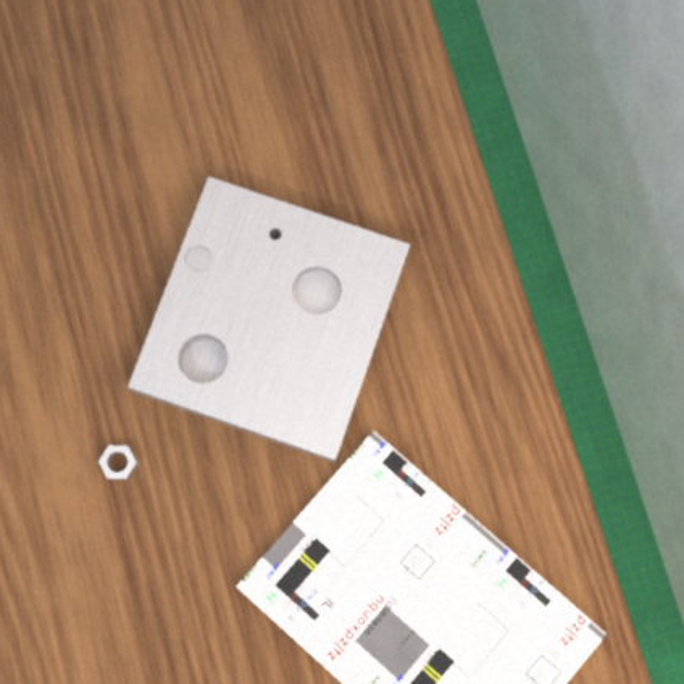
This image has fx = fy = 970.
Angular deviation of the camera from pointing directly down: 12 deg
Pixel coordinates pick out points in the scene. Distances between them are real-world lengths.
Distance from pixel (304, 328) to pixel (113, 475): 19.0 cm
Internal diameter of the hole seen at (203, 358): 4.0 cm
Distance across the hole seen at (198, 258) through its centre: 2.2 cm
